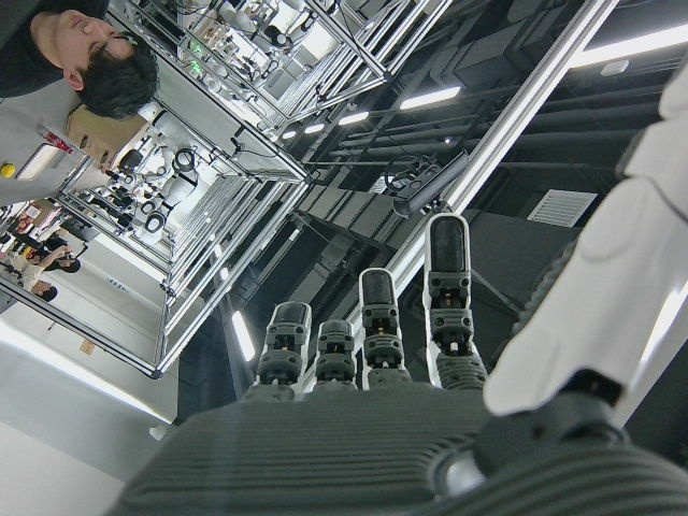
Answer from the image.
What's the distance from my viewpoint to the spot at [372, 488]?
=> roughly 0.087 meters
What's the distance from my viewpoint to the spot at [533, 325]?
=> roughly 0.093 meters
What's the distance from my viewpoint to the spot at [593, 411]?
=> roughly 0.081 meters
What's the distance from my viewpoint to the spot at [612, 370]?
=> roughly 0.085 meters
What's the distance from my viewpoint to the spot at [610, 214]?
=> roughly 0.090 meters
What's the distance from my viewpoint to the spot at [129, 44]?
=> roughly 1.047 meters
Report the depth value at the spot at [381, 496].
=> roughly 0.086 meters
